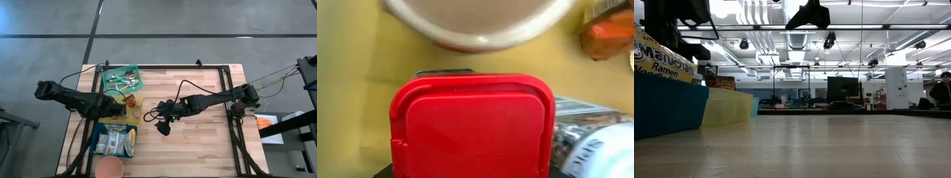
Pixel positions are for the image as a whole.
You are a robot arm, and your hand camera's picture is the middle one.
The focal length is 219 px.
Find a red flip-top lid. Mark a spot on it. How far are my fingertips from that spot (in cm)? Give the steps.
Where the fingertips would meet: at (465, 157), depth ≈ 11.0 cm
Red flip-top lid: at (470, 144), depth ≈ 6.2 cm
Forward = object depth - fingertip depth = 6.2 - 11.0 = -4.8 cm
Right of the fingertips ≈ -0.3 cm
Down from the fingertips ≈ -1.2 cm
Total distance = √(forward² + right² + down²) = √((-4.8)² + (-0.3)² + (-1.2)²) = 5.0 cm
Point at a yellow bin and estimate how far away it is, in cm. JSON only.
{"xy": [343, 97], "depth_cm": 17.1}
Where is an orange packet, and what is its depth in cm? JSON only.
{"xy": [618, 30], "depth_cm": 13.2}
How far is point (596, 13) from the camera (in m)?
0.145
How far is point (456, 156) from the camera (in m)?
0.062
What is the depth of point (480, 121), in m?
0.060
